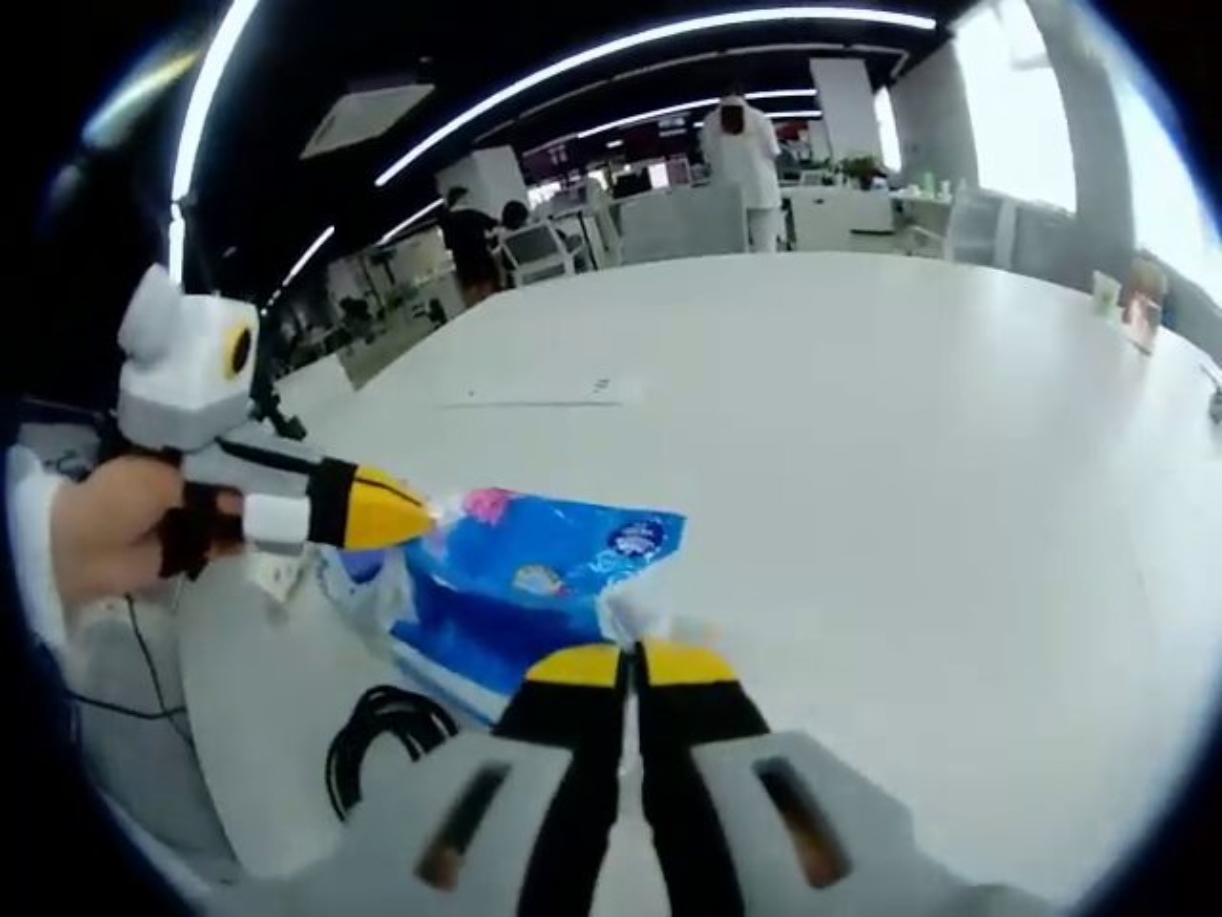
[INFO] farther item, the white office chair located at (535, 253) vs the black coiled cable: white office chair
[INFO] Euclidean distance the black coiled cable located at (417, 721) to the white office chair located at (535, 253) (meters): 2.977
